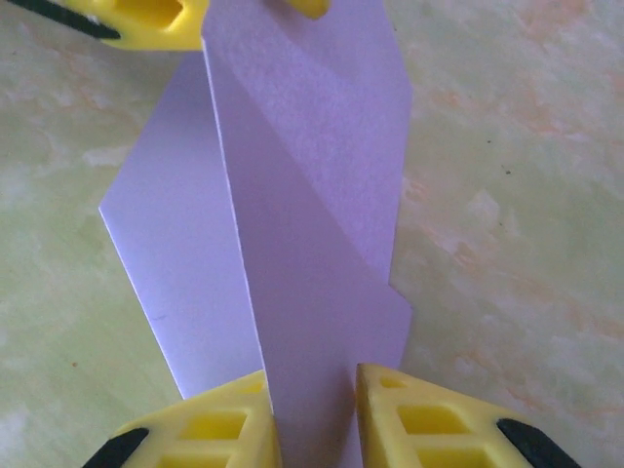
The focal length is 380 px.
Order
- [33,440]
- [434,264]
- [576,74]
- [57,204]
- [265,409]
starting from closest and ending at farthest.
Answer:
1. [265,409]
2. [33,440]
3. [57,204]
4. [434,264]
5. [576,74]

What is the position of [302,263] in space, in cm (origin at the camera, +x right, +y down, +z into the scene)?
(-0.3, 0.6, 8.4)

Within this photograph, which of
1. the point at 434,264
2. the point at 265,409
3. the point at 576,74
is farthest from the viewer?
the point at 576,74

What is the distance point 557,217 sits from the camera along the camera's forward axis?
0.164 meters

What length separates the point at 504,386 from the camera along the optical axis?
128 millimetres

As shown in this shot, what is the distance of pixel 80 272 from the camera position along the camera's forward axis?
0.368 feet

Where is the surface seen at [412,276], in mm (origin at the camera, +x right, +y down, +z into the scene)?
(35, 15, 137)

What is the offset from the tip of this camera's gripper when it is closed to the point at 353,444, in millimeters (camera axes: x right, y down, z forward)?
(8, 16, 2)

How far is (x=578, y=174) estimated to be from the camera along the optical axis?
0.585 ft

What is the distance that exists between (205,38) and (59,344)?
0.297 ft

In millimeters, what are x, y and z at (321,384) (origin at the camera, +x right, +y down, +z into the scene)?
(1, 34, 85)

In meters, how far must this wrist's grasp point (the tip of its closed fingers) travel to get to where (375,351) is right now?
0.027

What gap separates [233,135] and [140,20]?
0.027 meters

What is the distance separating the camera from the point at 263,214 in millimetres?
75

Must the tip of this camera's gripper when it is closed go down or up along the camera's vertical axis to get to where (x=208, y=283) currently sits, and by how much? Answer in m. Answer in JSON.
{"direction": "up", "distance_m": 0.021}

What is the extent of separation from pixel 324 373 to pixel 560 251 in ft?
0.411

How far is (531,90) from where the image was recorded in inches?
7.71

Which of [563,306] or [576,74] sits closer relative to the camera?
[563,306]

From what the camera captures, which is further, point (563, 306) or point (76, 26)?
point (563, 306)

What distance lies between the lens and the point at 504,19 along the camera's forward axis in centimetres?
21.6

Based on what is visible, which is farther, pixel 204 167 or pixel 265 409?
pixel 204 167

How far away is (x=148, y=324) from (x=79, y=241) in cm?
3.4

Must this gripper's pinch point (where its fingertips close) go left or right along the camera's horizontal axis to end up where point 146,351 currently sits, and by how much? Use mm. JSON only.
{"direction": "left", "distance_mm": 50}

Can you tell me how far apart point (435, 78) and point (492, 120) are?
0.034 metres

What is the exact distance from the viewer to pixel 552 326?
142mm

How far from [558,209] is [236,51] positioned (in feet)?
0.512

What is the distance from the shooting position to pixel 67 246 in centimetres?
11.4
